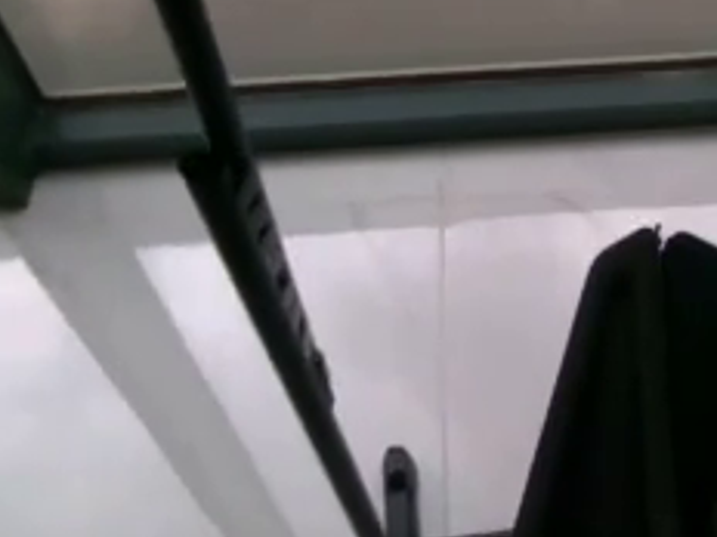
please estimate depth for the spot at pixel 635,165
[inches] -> It's 57.0 in away.
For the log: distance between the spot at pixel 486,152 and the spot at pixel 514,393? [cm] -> I get 41.1 cm.
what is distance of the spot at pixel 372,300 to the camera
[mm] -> It's 1375 mm away.
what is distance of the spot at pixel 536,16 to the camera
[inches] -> Roughly 56.7 in from the viewpoint.
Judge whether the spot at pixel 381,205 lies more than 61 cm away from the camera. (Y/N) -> Y.
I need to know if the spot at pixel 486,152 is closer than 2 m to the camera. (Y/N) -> Y.
